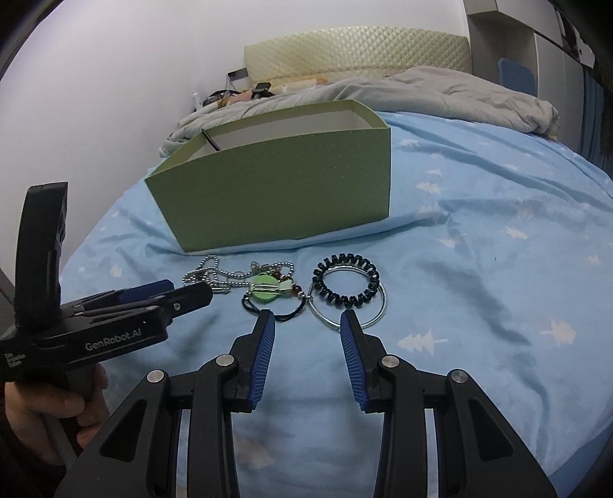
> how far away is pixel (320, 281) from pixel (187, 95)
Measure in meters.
Around 1.950 meters
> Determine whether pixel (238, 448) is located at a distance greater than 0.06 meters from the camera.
Yes
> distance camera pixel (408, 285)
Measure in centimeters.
Around 18.1 centimeters
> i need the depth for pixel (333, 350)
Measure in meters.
Around 0.154 meters
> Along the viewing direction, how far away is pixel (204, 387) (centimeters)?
Around 6.1 centimeters
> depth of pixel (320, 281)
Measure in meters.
Around 0.195 meters
